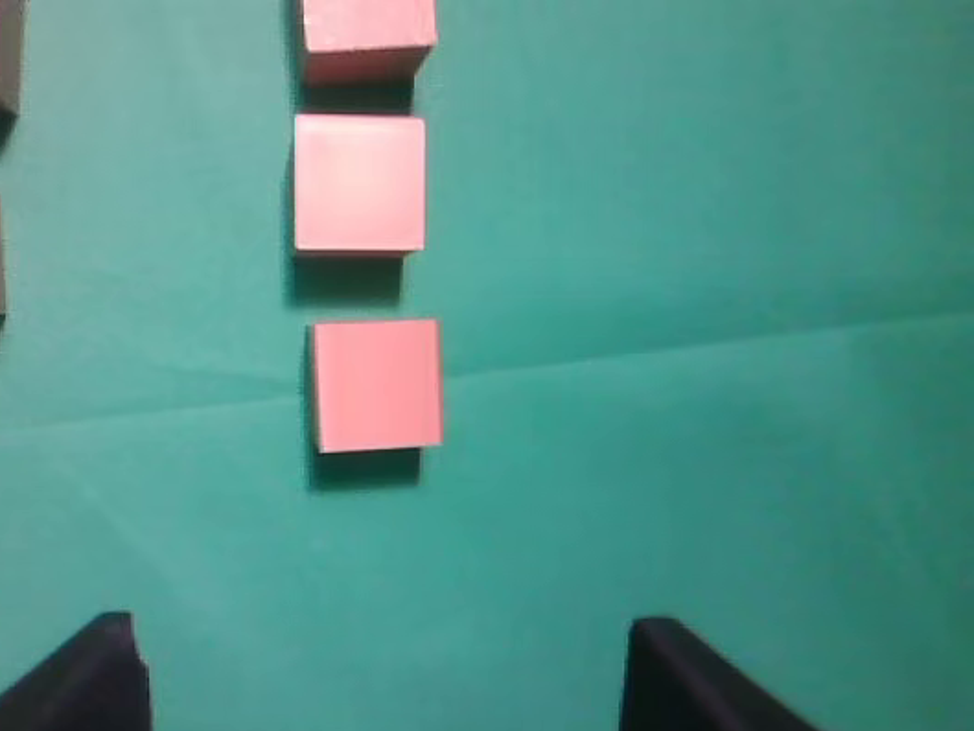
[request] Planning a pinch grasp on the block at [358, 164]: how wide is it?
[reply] Just about 3.0 centimetres.
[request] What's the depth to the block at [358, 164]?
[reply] Estimated at 20.5 centimetres.
